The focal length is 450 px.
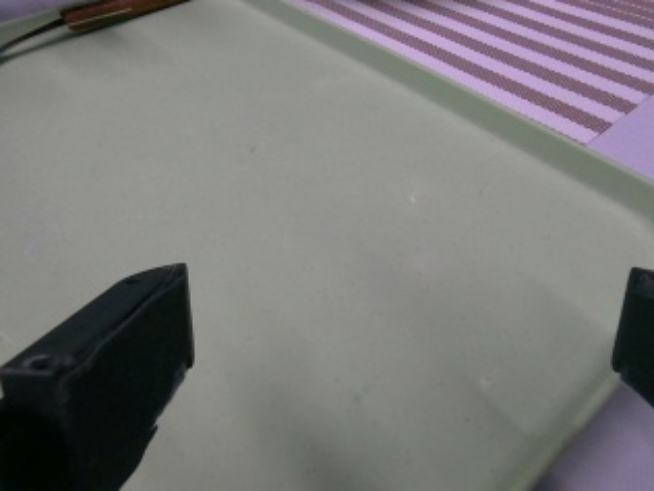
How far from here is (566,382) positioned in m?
0.122

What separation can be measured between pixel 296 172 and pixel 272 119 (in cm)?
4.4

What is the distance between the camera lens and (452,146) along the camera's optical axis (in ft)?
0.638

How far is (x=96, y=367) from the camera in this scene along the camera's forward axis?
6.1 centimetres

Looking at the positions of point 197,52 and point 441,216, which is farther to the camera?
point 197,52

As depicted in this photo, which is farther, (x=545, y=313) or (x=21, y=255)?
(x=21, y=255)

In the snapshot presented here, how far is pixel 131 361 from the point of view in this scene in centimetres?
6.8

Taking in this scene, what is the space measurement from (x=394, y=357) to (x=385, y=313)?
1.6 centimetres

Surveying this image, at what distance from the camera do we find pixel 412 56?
0.254m

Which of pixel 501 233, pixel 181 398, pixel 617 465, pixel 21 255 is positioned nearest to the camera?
pixel 617 465

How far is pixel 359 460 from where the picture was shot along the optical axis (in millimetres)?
116

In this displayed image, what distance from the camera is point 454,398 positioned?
0.404 feet

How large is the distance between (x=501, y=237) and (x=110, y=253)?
0.479 ft

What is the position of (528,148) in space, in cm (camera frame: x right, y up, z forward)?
(8.5, 4.1, 18.4)

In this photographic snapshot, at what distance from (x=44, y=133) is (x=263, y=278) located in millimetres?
158

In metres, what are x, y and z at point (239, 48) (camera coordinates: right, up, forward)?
(-0.053, 0.119, 0.275)

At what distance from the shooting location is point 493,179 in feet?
0.586

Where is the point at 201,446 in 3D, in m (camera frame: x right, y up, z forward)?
(-0.034, -0.054, 0.124)

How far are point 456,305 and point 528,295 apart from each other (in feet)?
0.079

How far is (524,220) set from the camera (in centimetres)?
16.3

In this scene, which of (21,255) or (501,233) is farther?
(21,255)

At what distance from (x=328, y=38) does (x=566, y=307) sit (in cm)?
20.2

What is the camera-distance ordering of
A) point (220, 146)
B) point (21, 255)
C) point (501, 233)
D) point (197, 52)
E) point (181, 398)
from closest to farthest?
point (181, 398) → point (501, 233) → point (21, 255) → point (220, 146) → point (197, 52)
